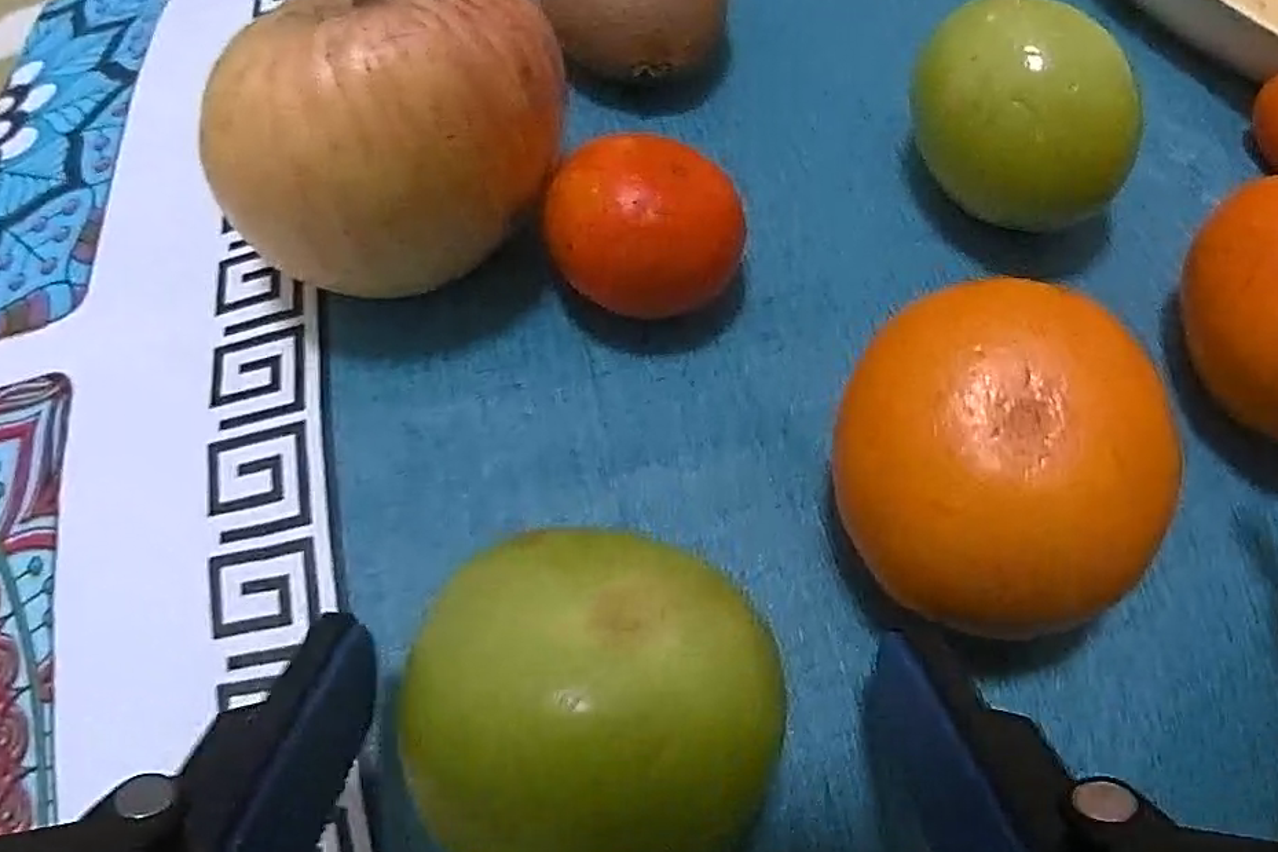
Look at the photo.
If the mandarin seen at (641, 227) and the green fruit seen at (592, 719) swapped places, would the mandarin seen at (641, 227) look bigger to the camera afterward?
yes
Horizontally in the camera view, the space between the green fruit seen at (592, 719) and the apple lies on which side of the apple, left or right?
right
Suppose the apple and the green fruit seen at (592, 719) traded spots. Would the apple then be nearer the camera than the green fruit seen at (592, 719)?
yes
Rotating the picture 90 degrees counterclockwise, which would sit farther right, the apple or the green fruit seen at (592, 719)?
the green fruit
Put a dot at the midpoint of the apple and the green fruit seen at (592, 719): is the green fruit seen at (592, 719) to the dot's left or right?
right
